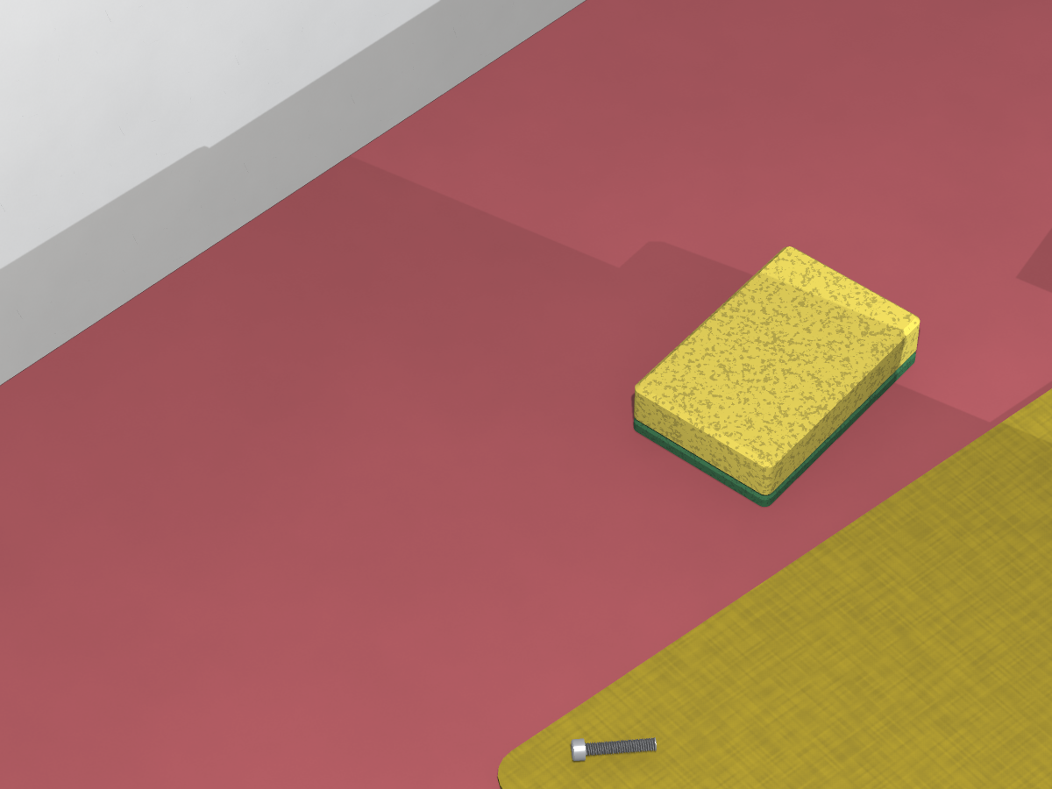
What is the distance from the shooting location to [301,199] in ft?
4.600

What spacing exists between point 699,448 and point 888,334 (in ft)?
0.294

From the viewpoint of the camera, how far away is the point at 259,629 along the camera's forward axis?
1249 mm

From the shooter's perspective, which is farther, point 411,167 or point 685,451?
point 411,167

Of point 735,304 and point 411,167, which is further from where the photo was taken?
point 411,167

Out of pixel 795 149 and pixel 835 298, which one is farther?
pixel 795 149

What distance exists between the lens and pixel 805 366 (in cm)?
130.4

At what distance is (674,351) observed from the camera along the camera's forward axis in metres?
1.309

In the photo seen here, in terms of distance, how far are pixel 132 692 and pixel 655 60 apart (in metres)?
0.396

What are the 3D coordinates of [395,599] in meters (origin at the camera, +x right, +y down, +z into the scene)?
(-0.048, 0.076, 1.259)

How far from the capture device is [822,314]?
132.2 centimetres

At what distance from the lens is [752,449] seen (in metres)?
1.275

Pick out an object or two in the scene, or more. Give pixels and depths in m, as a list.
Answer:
- sponge (776, 375): 1.300 m

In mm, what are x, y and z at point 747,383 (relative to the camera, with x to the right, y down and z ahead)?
(85, -4, 1298)

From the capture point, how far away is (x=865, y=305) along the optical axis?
1326 millimetres

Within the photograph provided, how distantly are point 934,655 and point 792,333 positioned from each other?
149 millimetres

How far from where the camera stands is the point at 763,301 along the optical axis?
52.26 inches
